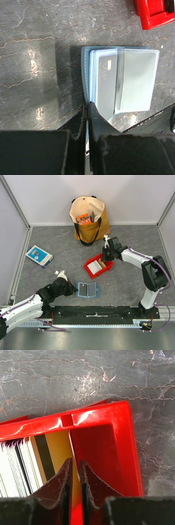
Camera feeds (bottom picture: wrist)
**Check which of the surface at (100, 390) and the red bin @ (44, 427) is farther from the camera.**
surface at (100, 390)

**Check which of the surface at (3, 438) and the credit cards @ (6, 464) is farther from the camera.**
credit cards @ (6, 464)

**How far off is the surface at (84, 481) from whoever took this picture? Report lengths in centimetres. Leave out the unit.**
9.9

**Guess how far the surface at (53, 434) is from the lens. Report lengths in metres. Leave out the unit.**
0.168

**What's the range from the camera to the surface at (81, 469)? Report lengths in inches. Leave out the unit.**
4.7

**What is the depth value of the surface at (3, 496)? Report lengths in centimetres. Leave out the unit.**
17.5

